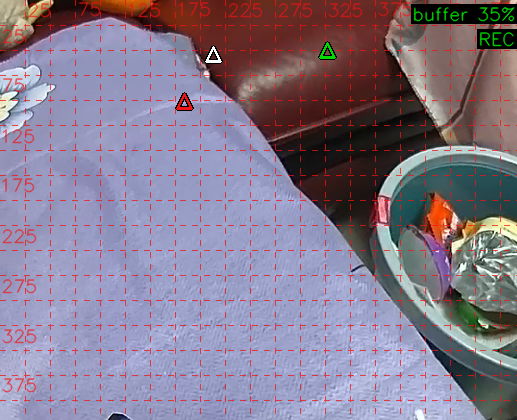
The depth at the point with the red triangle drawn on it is 32.8 cm.
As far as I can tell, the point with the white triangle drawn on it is 56.0 cm from the camera.
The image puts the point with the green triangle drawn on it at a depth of 56.8 cm.
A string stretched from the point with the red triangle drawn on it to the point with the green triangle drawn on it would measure 31.0 cm.
